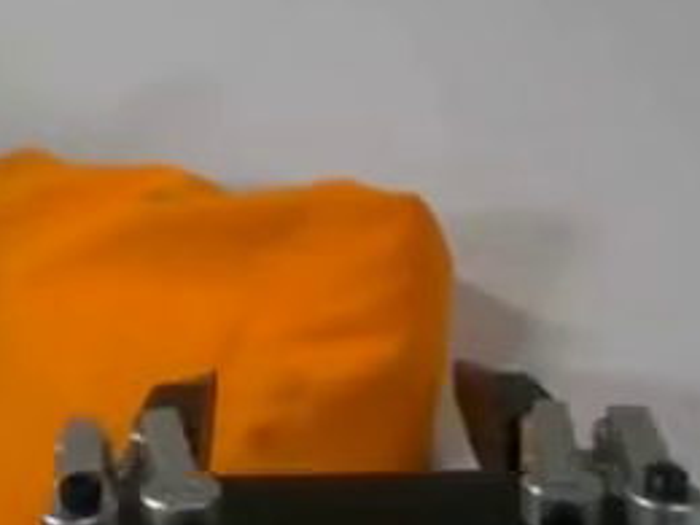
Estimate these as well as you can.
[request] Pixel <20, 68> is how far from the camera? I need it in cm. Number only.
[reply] 57.8
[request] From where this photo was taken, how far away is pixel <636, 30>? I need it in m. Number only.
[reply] 0.363
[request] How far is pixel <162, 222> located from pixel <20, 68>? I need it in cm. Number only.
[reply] 31.6
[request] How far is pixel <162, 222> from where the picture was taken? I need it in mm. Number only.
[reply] 325
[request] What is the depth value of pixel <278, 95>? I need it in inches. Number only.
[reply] 16.9
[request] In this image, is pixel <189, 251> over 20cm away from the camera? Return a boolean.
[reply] True
